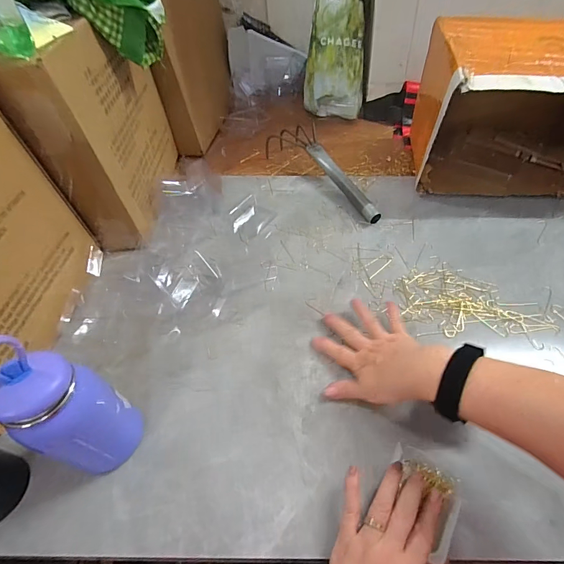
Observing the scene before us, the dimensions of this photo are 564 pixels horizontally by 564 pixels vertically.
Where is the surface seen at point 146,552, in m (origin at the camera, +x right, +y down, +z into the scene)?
(-0.126, 0.259, 0.347)

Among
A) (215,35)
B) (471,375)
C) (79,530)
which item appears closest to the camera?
(471,375)

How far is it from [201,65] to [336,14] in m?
0.30

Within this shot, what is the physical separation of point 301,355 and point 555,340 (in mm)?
345

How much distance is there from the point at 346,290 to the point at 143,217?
349 mm

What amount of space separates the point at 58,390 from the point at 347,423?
278 mm

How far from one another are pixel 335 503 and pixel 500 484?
0.17 meters

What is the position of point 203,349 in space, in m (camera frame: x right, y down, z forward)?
(-0.099, 0.090, 0.481)

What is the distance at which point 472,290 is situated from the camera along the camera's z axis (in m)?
0.50

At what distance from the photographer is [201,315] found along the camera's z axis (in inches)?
20.19

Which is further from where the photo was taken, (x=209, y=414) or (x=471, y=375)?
(x=209, y=414)

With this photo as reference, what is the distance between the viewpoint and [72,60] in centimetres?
45.4

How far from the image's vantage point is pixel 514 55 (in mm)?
544

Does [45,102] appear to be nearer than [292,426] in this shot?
No

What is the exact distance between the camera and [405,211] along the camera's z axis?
62.7 cm

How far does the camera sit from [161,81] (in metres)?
0.69

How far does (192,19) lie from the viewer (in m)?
0.71

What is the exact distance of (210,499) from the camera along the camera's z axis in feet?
1.20

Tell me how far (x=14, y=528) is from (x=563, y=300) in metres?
0.72

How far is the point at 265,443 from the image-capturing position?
0.39 meters

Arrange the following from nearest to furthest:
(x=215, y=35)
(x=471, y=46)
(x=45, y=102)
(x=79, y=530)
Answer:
(x=79, y=530) < (x=45, y=102) < (x=471, y=46) < (x=215, y=35)

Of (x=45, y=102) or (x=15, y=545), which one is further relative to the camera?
(x=45, y=102)

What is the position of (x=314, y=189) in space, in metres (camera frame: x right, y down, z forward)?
(0.068, -0.174, 0.681)
